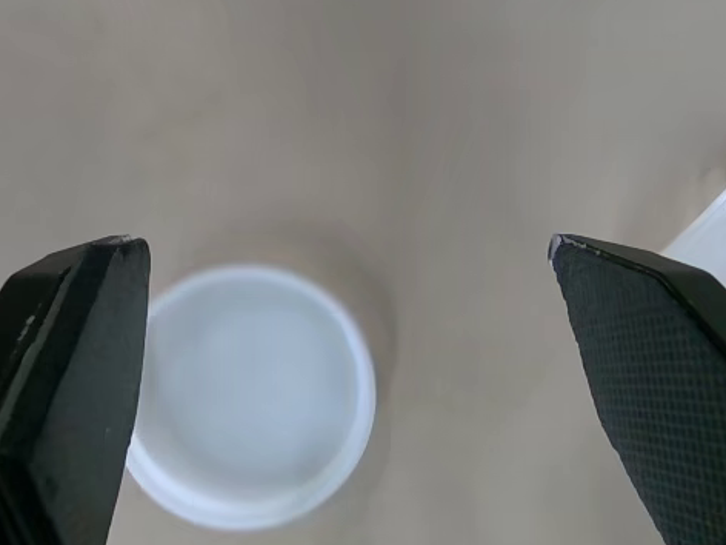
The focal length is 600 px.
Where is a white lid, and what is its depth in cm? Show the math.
Position in the image: (248, 397)
Edges: (236, 531), (276, 269)
Size in the image = √((276 - 236)² + (531 - 269)²) = 265 px
Real size ≈ 6.7 cm
Distance from the camera = focal length · real size / size in the image = 600 · 6.7 / 265 = 15.2 cm
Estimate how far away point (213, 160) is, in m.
0.151
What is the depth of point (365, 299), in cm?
15.3
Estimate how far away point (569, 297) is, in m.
0.097
